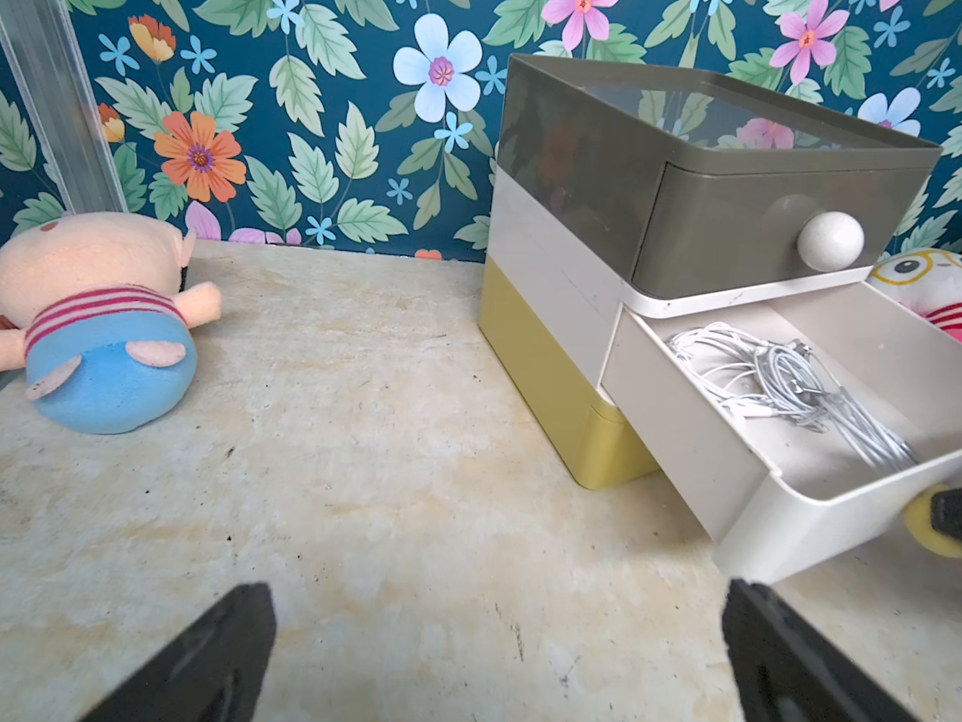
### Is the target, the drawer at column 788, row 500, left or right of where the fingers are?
Right.

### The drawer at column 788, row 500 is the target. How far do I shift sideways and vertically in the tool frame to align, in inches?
4.1 in to the right, then 1.8 in down.

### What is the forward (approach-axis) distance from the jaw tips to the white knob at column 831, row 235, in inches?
6.9 in.

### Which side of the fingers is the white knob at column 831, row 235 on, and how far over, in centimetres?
16.2 cm to the right.

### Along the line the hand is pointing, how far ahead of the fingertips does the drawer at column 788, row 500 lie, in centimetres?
7.2 cm.

